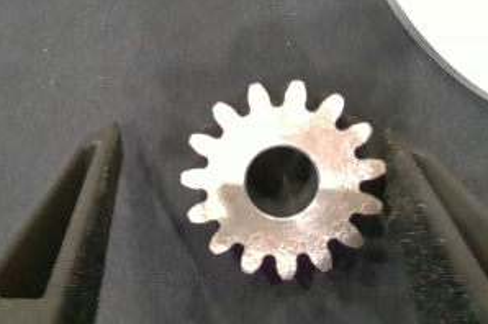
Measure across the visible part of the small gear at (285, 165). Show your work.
Physical size ≈ 3.9 cm
Edge pixels: (270, 256), (300, 82)
Size in the image = sqrt((300 - 270)^2 + (256 - 82)^2) = 177 px
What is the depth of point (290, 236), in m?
0.118
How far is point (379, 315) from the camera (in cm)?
13.9
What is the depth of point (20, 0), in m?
0.135
